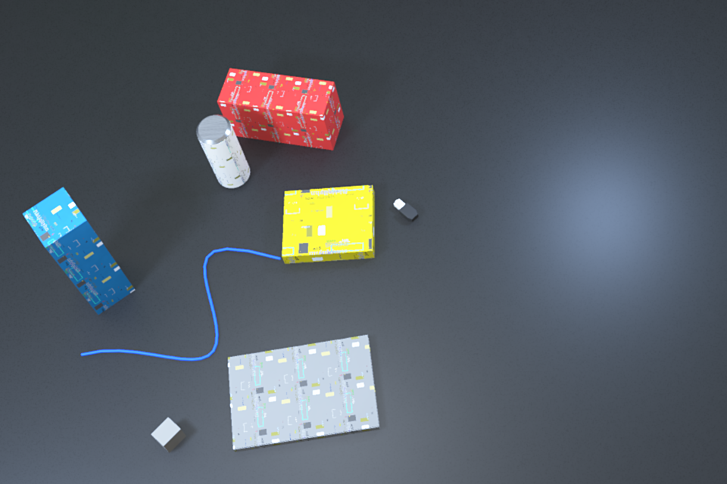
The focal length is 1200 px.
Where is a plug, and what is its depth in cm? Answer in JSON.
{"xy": [406, 210], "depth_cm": 180.7}
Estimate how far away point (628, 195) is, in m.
1.779
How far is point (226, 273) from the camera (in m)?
1.814
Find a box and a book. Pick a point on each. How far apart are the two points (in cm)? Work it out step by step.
Box: at (329, 224), depth ≈ 180.1 cm
Book: at (302, 393), depth ≈ 168.9 cm
Offset in the image plane ≈ 24.2 cm
Depth offset = 180.1 − 168.9 = 11.2 cm
Total distance = √(offset in the image plane² + depth offset²) = √(24.2² + 11.2²) = 26.7 cm
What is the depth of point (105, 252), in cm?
171.3
